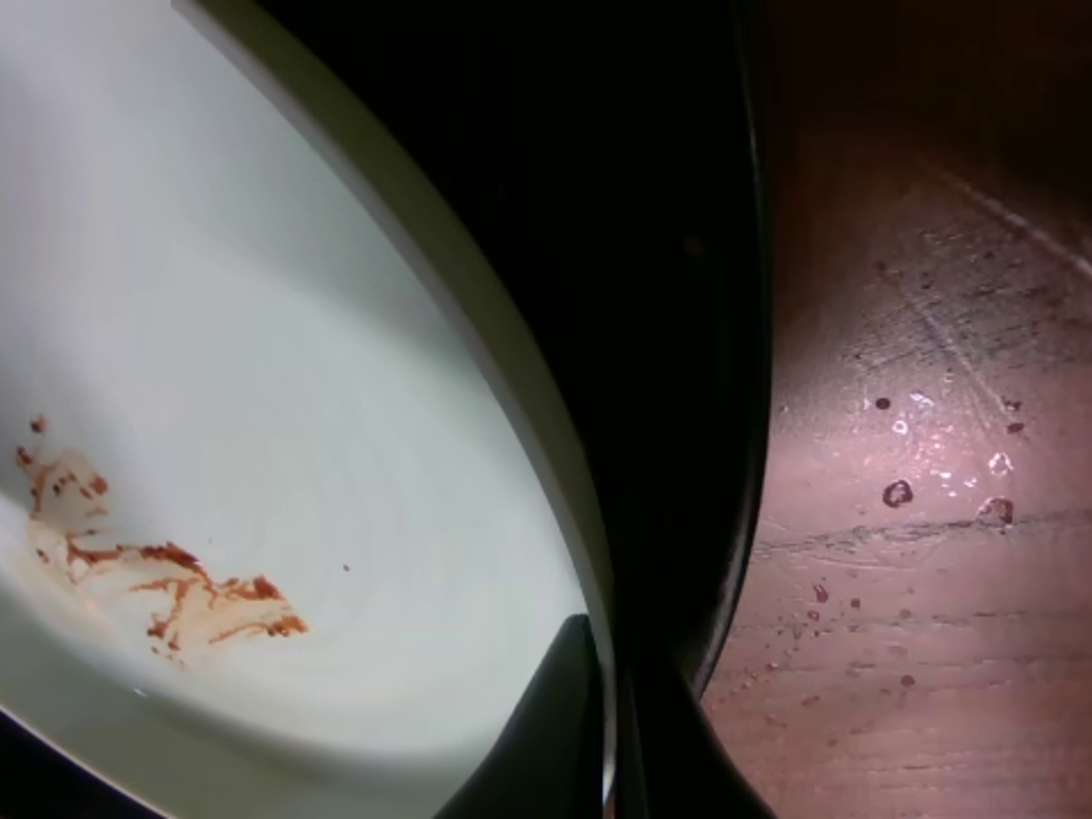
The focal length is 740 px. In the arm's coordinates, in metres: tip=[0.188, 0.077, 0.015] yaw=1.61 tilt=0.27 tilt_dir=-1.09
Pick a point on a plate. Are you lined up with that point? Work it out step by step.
Plate: pixel (240, 553)
Where the gripper would land: (636, 559)
Offset right in the picture ≈ -0.076 m
Offset up in the picture ≈ -0.017 m
Picture right, in the arm's axes = (cos(yaw), sin(yaw)) = (cos(1.61), sin(1.61)) = (-0.039, 0.999)
Picture up, in the arm's axes = (-sin(yaw), cos(yaw)) = (-0.999, -0.039)
Move = offset right · picture right + offset up · picture up = -0.076 · (-0.039, 0.999) + (-0.017) · (-0.999, -0.039) = (0.020, -0.075) m
New position = tip + move = (0.188, 0.077) + (0.020, -0.075) = (0.208, 0.002) m
Distance to move = √(0.020² + (-0.075)²) = 0.078 m
Lined up (within 0.02 m)? 0.078 ≥ 0.02, so no
